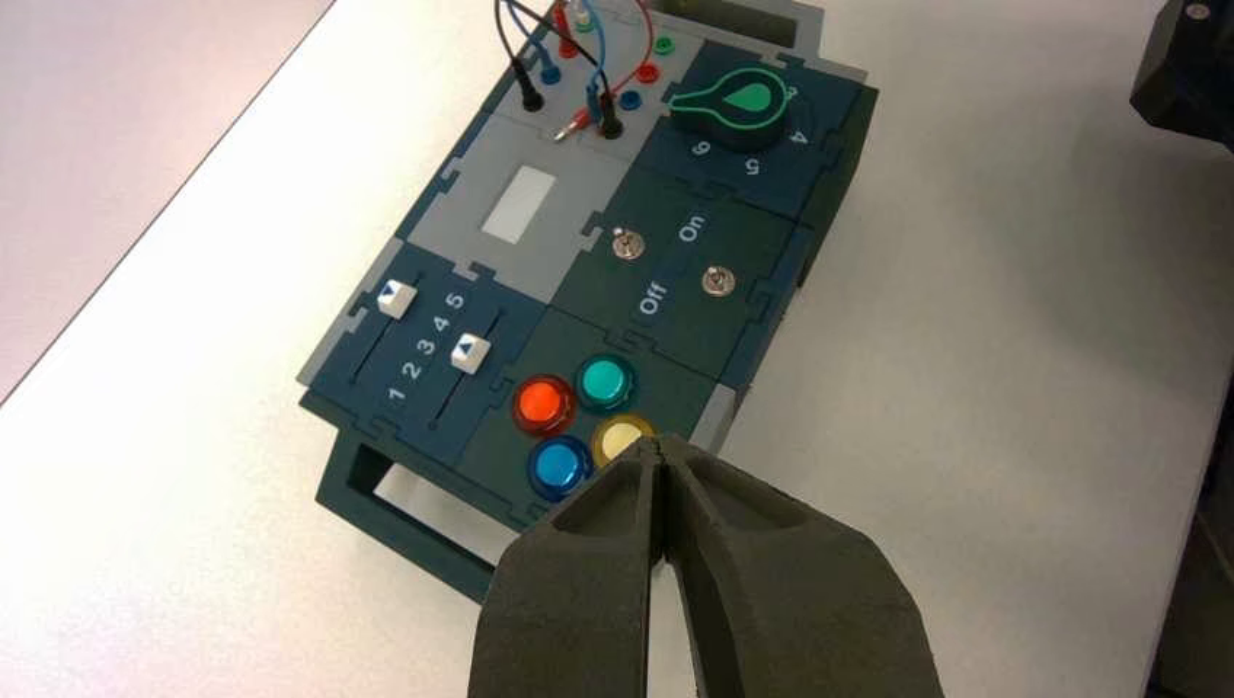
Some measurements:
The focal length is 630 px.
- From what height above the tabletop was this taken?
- 39.3 centimeters
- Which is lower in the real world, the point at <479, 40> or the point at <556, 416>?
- the point at <479, 40>
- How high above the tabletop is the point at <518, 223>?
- 8.7 centimeters
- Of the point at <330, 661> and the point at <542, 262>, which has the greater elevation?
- the point at <542, 262>
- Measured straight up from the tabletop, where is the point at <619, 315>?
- 8.8 centimeters
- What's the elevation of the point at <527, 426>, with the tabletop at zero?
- 9.4 centimeters
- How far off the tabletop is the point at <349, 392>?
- 8.8 centimeters
